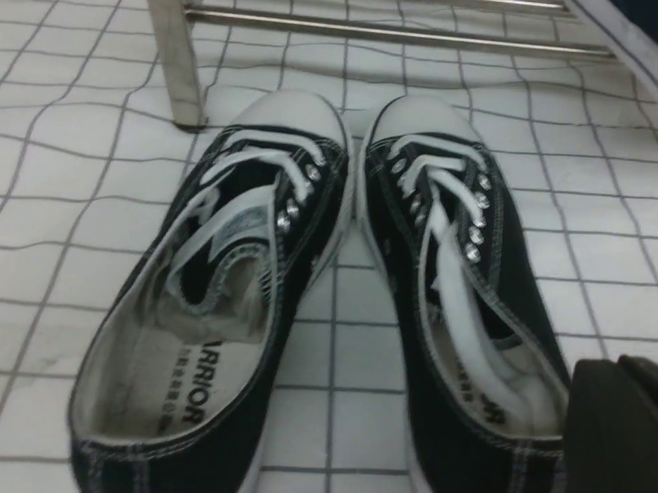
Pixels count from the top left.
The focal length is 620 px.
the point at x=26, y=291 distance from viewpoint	32.6 cm.
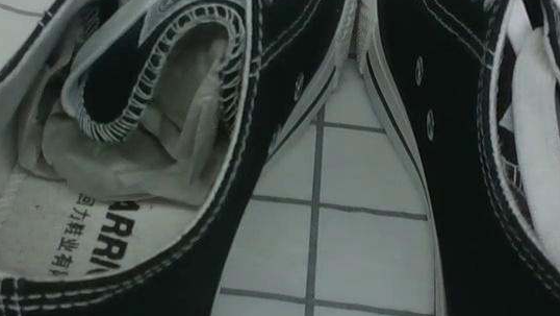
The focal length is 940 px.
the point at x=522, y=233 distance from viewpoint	19.5 cm.
